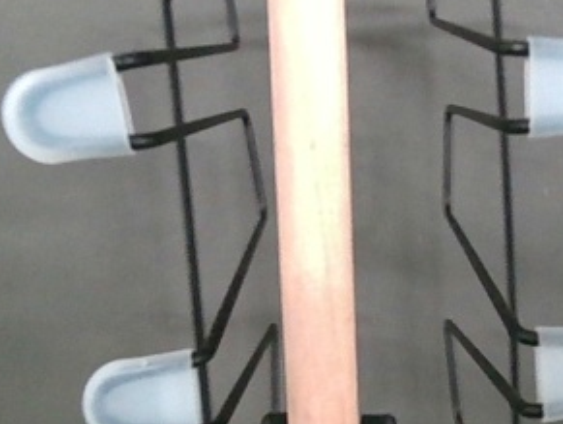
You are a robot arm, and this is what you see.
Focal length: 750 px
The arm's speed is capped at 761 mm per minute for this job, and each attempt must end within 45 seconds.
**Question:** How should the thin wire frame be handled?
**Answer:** Gently, so the wires don't bend

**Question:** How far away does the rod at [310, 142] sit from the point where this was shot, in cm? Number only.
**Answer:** 13.0

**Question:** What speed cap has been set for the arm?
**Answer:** The arm's speed is capped at 761 mm per minute.

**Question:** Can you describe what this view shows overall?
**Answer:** A pale wooden bar runs from top to bottom through the middle of the view. On both sides are bent black wires with pale blue, see-through caps, all in front of a plain grey background.

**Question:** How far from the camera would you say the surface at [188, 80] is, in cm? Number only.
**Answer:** 36.6

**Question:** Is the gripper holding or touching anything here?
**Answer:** Can't tell for certain from this view

